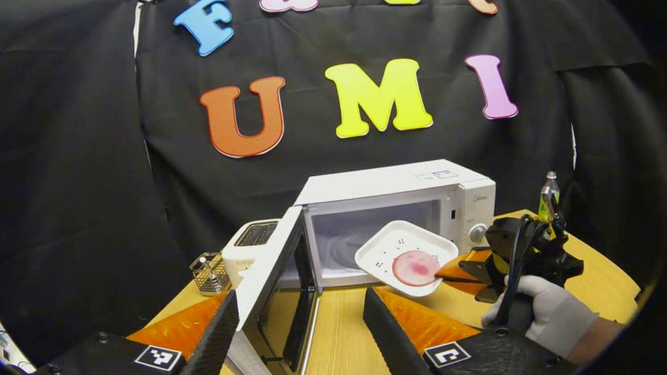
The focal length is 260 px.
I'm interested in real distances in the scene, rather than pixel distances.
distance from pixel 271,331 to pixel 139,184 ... 31.2 in
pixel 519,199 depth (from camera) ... 32.7 in
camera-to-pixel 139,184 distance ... 27.7 in
